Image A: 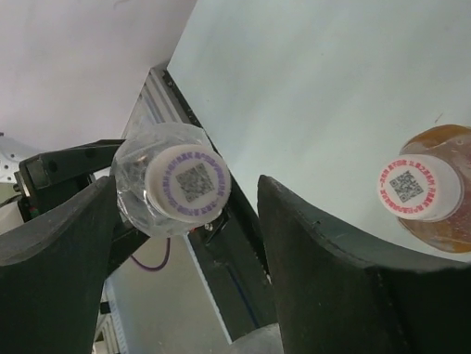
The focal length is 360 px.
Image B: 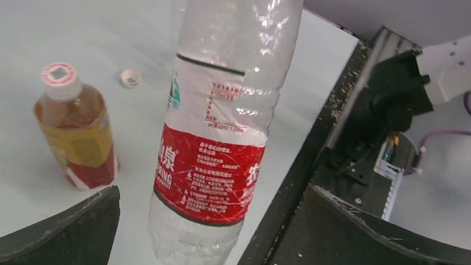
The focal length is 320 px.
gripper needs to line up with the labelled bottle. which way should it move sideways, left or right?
left
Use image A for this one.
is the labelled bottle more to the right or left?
right
